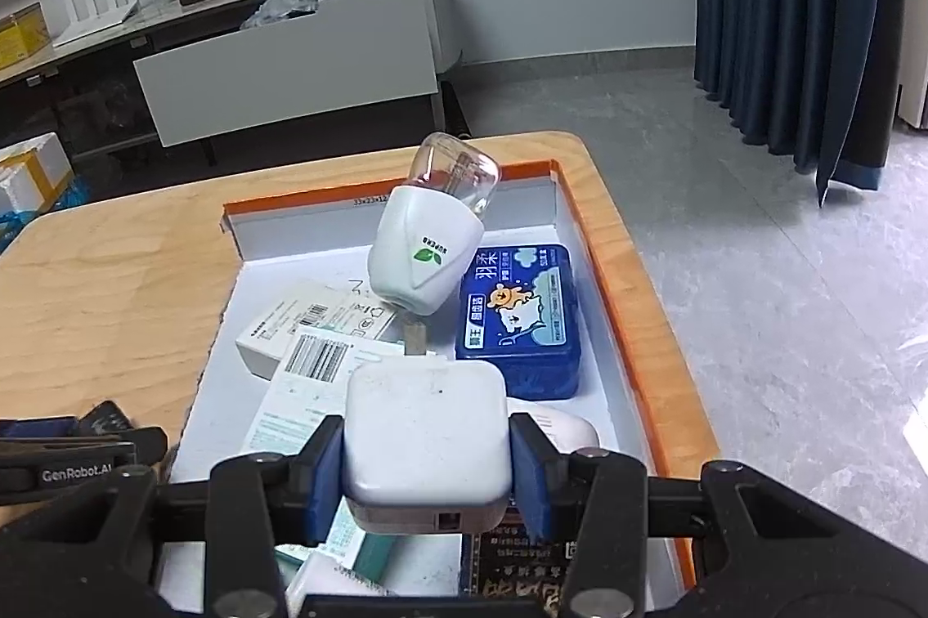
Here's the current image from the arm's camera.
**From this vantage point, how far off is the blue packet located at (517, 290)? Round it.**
31 cm

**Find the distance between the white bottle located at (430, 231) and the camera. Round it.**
31 cm

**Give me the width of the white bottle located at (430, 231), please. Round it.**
5 cm

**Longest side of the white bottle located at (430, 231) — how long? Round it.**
10 cm

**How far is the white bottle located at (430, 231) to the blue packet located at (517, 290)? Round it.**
5 cm

